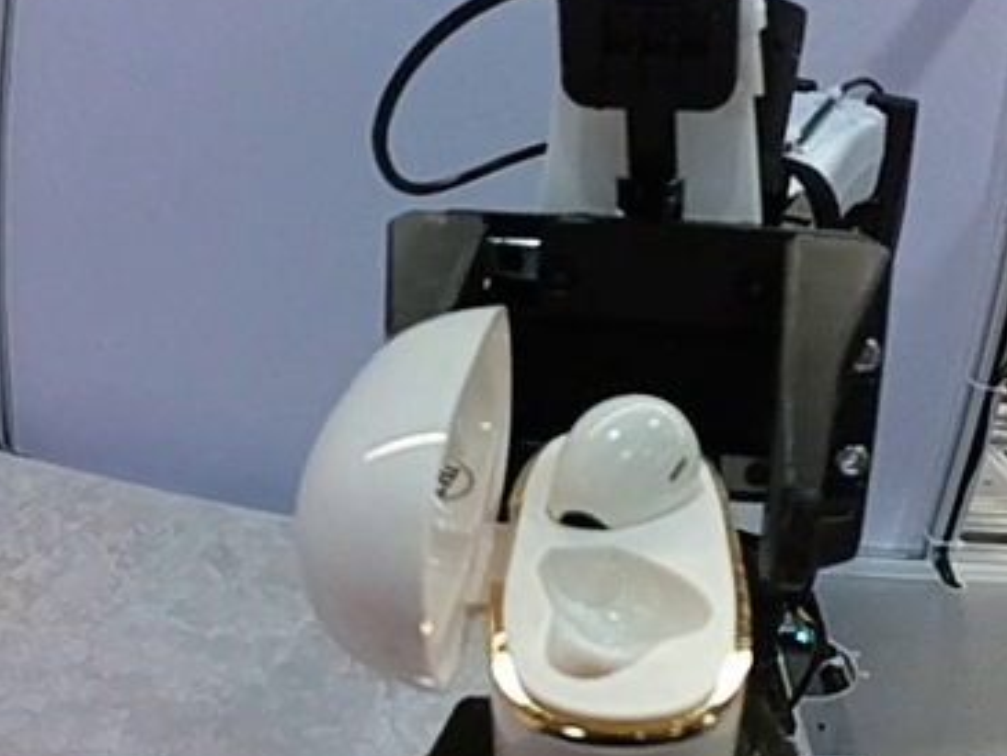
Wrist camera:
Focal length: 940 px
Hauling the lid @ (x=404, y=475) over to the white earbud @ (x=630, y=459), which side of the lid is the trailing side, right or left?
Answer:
left
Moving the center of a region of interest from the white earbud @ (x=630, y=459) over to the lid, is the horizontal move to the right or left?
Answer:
left
